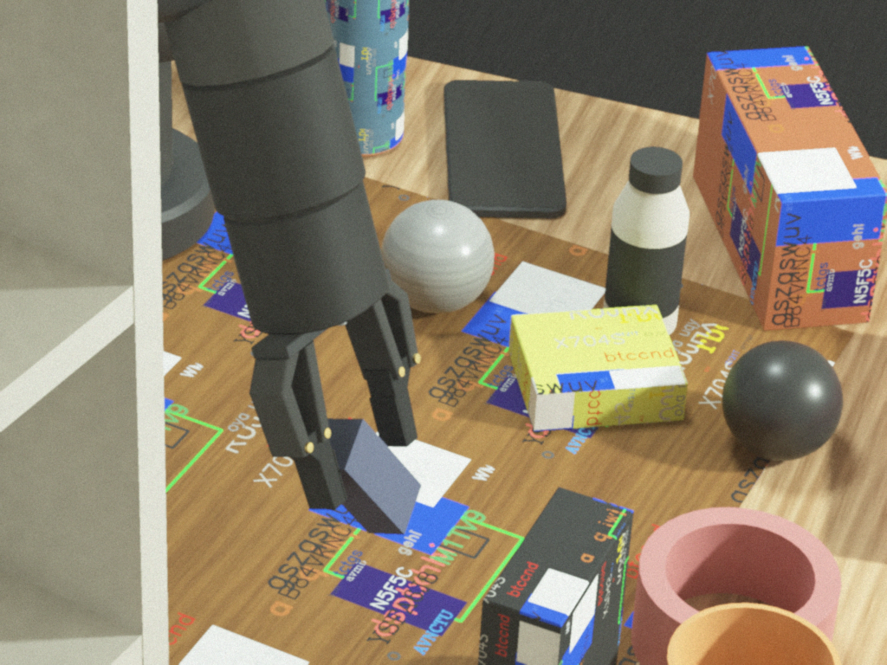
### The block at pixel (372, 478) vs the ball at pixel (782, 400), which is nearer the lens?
block

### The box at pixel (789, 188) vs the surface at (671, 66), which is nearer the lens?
box at pixel (789, 188)

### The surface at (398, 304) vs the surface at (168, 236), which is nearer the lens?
surface at (398, 304)

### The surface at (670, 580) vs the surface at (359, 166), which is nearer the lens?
surface at (359, 166)

